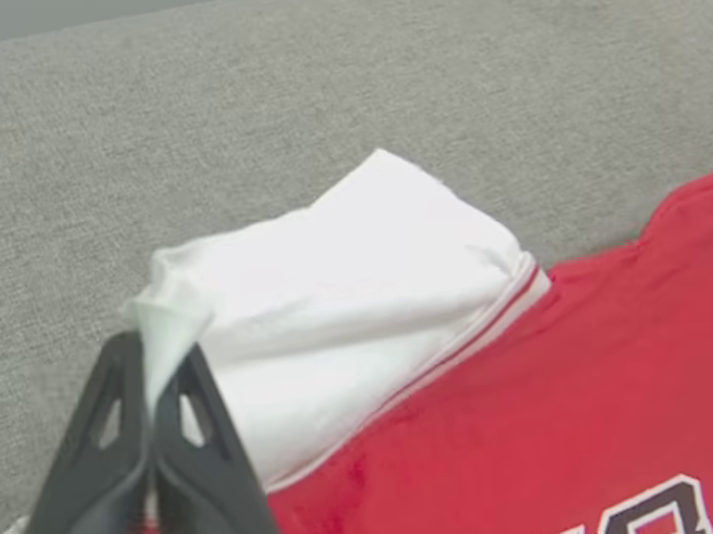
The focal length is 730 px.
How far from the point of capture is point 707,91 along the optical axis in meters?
0.401

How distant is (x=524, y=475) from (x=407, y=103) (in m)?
0.161

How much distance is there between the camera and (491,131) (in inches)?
12.98

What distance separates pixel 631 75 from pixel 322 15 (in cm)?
14.5

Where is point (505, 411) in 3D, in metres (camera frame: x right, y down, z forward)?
(0.043, 0.044, 0.242)

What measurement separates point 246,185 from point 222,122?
35 mm

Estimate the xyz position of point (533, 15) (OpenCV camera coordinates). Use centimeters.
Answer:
(8.2, -12.3, 40.2)

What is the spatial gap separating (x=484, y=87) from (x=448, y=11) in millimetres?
58

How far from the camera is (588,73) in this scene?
0.381 meters

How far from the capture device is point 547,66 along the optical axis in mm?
375

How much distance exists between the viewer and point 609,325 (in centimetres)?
27.5

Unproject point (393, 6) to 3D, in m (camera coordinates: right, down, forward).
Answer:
(0.016, -0.124, 0.374)

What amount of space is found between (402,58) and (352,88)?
0.119 feet

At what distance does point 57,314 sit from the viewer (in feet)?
0.692

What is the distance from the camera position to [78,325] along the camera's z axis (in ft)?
0.694

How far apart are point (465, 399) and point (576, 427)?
0.115 ft

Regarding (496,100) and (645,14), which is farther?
(645,14)

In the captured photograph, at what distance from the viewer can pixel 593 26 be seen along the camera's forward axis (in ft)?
1.350

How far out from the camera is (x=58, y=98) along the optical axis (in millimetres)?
269

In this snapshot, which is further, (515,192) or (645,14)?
(645,14)
